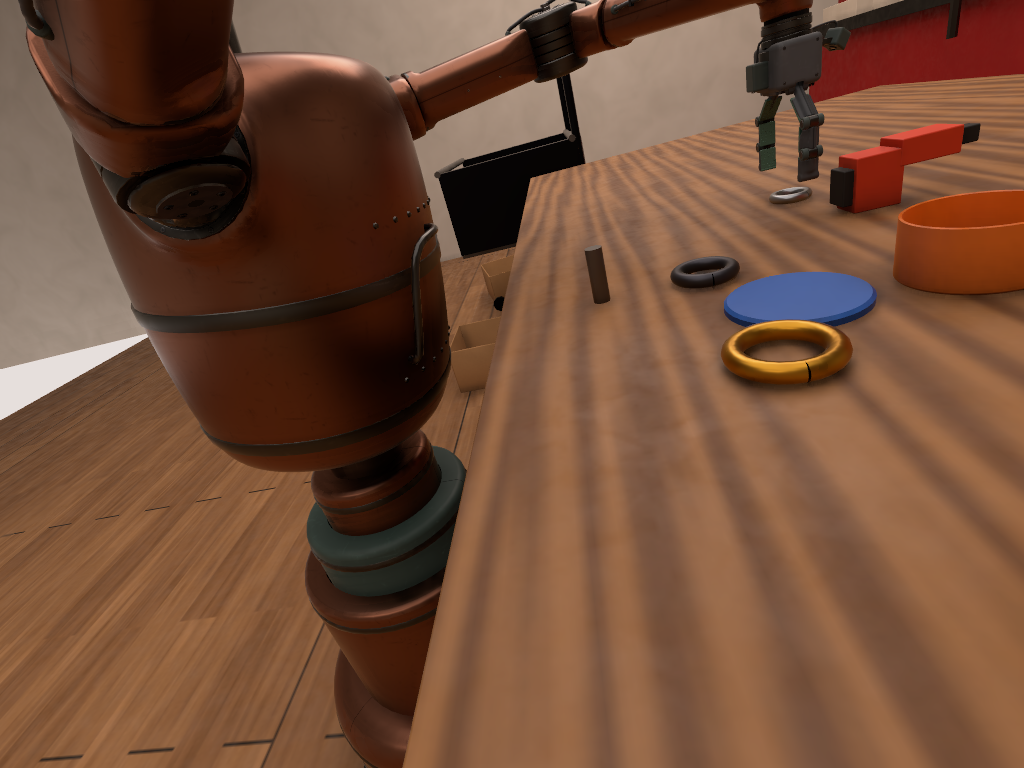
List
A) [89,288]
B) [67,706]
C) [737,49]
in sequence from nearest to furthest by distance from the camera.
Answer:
[67,706] → [737,49] → [89,288]

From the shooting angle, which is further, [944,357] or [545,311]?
[545,311]

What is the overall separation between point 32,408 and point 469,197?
4382 millimetres

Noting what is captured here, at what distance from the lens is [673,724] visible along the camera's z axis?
19.1cm

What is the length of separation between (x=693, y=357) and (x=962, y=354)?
0.176 metres

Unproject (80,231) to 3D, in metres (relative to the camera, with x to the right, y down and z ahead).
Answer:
(-4.573, -1.616, 5.330)

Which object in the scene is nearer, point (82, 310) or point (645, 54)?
point (645, 54)

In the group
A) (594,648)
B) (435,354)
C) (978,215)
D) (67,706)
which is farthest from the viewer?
(67,706)

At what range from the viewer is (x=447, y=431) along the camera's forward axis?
2.157 meters

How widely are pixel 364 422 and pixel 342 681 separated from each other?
0.677 meters

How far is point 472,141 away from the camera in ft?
15.434

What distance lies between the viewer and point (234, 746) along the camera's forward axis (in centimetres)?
115.0

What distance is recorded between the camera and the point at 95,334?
5.908 metres

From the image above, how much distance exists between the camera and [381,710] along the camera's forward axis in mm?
926

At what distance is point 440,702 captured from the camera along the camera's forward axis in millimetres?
221

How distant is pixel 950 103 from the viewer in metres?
1.168

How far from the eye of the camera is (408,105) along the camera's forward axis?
0.809 m

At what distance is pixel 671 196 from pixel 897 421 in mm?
846

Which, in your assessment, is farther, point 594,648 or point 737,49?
point 737,49

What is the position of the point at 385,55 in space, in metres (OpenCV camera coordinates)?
(-1.112, -2.887, 4.420)

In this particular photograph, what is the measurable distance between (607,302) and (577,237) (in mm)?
372

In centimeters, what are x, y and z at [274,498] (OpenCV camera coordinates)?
(-96.0, 46.3, 203.4)

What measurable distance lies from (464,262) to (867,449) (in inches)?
192.01
